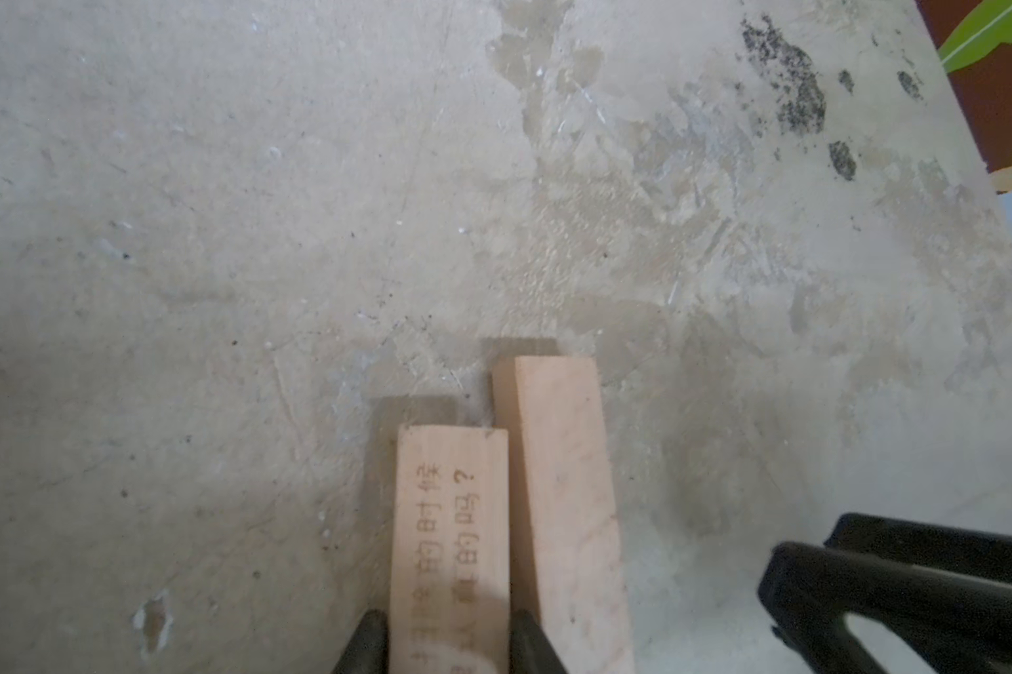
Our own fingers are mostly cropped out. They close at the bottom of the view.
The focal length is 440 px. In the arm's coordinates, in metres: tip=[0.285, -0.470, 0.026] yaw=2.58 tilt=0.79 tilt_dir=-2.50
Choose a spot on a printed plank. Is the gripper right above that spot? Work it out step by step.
Printed plank: pixel (450, 518)
Spot straight below the gripper: (444, 643)
Gap right in the picture ≈ -0.001 m
Gap up in the picture ≈ 0.024 m
Picture right, in the arm's axes = (cos(yaw), sin(yaw)) = (cos(2.58), sin(2.58)) = (-0.846, 0.533)
Picture up, in the arm's axes = (-sin(yaw), cos(yaw)) = (-0.533, -0.846)
Move = gap right × picture right + gap up × picture up = -0.001 × (-0.846, 0.533) + 0.024 × (-0.533, -0.846) = (-0.012, -0.021) m
New position = tip + move = (0.285, -0.470) + (-0.012, -0.021) = (0.273, -0.491) m
Length of the move = √((-0.012)² + (-0.021)²) = 0.024 m
Lined up (within 0.02 m)? 0.024 ≥ 0.02, so no
